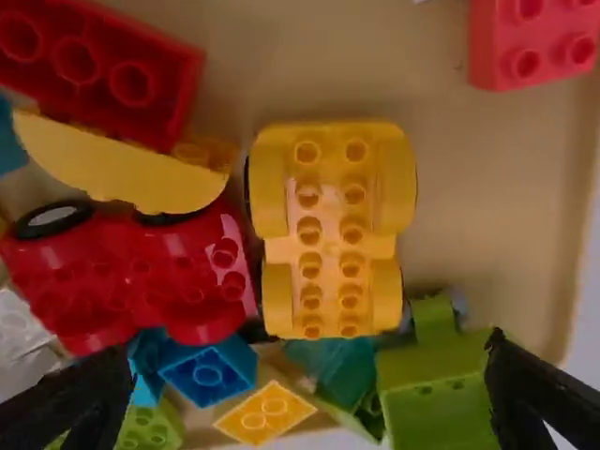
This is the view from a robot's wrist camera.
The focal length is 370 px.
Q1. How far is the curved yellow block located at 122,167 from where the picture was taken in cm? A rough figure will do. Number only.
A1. 12

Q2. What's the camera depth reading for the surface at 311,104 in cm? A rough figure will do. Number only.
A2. 14

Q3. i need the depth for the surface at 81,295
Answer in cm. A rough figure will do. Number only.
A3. 14

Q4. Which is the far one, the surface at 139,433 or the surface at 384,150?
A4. surface at 139,433

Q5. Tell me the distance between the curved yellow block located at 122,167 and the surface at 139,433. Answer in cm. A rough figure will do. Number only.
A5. 15

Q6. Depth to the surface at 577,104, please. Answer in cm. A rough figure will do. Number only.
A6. 14

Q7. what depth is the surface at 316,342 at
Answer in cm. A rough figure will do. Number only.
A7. 18

